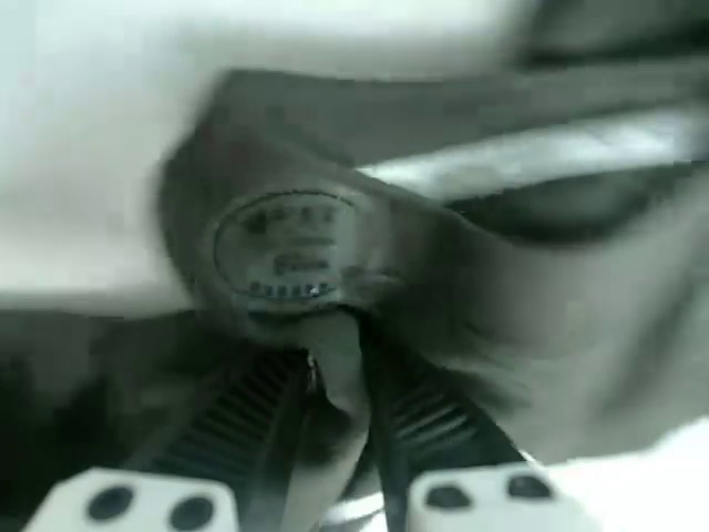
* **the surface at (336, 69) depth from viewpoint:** 11.6cm.
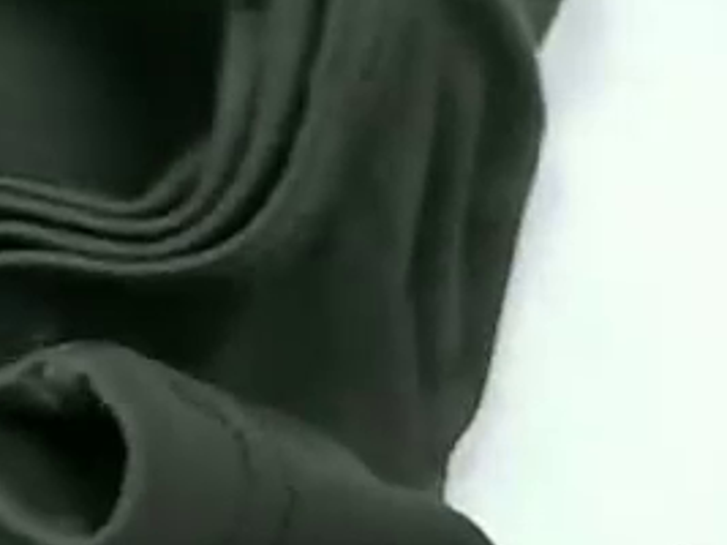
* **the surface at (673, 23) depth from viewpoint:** 16.7cm.
